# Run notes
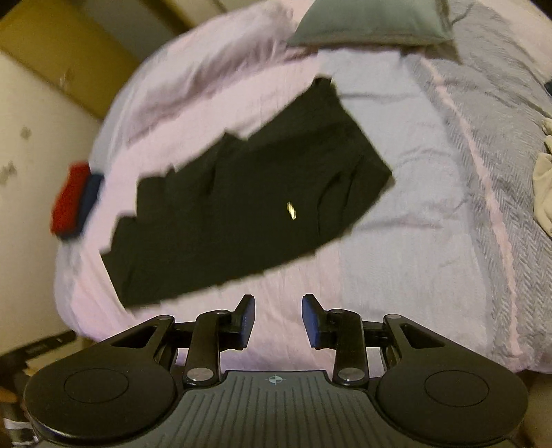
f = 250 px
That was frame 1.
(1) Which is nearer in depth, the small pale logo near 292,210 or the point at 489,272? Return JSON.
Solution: {"estimate": "point at 489,272"}
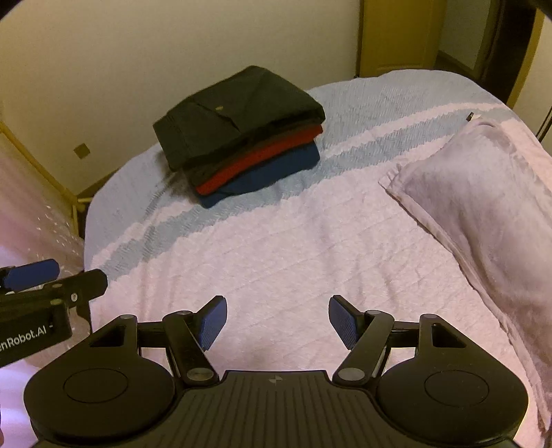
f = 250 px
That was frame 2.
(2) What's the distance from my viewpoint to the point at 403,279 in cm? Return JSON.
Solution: {"estimate_cm": 41.2}
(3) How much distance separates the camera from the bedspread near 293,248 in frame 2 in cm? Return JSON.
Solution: {"estimate_cm": 46.1}
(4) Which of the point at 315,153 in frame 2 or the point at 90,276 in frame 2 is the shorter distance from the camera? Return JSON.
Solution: {"estimate": "point at 90,276 in frame 2"}
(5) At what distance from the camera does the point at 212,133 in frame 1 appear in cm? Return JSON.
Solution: {"estimate_cm": 64.1}
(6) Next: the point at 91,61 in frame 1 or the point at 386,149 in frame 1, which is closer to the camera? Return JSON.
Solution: {"estimate": "point at 386,149 in frame 1"}
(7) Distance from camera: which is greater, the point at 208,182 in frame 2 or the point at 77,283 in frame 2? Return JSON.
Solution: {"estimate": "point at 208,182 in frame 2"}
